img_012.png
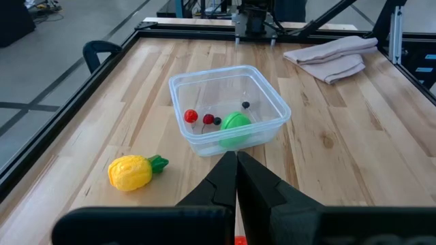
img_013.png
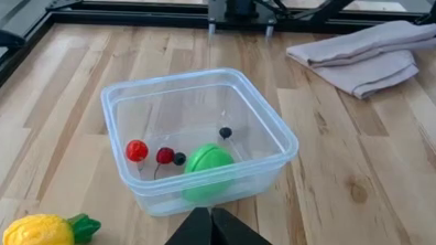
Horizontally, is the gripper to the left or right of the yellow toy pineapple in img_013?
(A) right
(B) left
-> (A) right
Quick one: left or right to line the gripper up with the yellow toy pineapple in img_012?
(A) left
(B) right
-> (A) left
